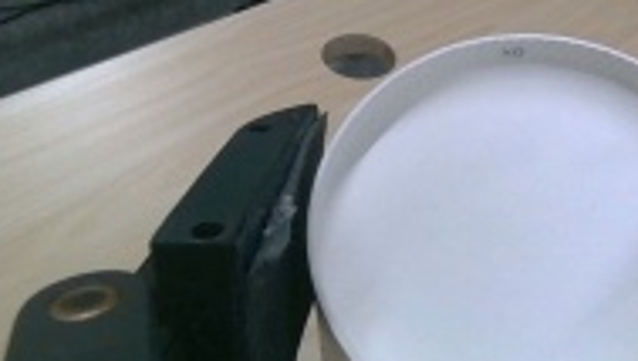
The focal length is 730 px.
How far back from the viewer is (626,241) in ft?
0.264

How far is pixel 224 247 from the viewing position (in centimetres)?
7.1

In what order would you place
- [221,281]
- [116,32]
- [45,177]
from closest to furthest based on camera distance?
[221,281] < [45,177] < [116,32]

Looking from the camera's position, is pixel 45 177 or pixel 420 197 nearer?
pixel 420 197

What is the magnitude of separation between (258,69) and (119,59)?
8.3 centimetres

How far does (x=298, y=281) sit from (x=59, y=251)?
0.307 meters

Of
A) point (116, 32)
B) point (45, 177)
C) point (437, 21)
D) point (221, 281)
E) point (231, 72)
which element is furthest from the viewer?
point (116, 32)

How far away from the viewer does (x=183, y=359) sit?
0.248 ft

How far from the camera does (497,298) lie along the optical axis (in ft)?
0.264

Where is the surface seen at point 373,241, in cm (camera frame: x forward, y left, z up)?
(8.4, -0.6, -0.7)

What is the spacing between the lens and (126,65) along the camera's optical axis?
0.468m

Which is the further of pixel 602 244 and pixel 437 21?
pixel 437 21

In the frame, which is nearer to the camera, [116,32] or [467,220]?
[467,220]

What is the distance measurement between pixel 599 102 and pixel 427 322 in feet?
0.114

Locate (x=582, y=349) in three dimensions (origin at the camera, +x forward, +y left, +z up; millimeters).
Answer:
(77, -28, -18)

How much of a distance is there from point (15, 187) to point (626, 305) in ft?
1.209

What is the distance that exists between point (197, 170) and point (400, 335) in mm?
339

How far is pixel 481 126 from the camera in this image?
8.8 centimetres

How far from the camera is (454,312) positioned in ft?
0.263

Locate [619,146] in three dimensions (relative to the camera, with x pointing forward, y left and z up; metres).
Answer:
(0.085, -0.037, 0.004)

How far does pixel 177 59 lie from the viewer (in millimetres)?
474

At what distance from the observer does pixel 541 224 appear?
0.083 meters

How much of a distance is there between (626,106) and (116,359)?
63 mm
